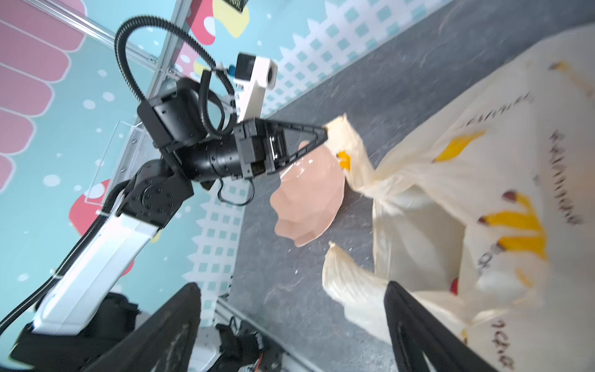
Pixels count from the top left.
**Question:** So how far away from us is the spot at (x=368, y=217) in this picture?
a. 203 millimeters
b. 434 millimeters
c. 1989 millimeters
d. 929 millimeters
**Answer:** b

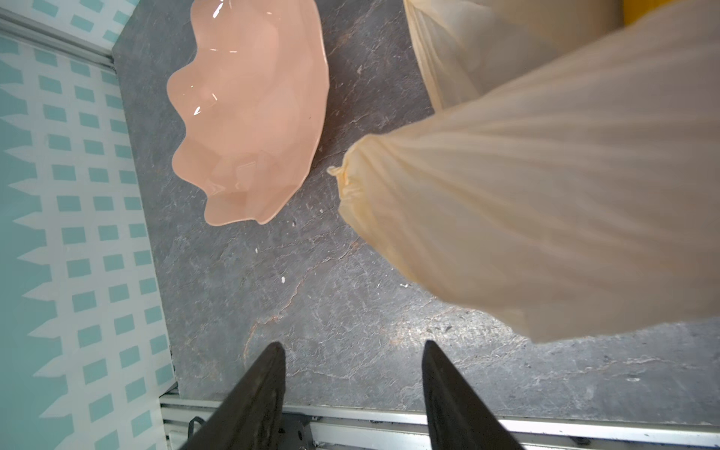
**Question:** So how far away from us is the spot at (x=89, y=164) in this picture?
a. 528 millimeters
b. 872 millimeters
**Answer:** a

